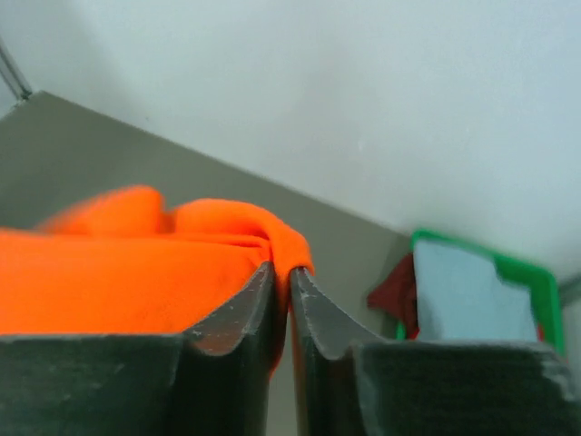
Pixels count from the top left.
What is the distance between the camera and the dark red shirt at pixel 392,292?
54.2 centimetres

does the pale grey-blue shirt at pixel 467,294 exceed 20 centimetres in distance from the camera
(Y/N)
Y

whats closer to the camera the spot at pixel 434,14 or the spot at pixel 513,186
The spot at pixel 434,14

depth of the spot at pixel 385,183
61.4 centimetres

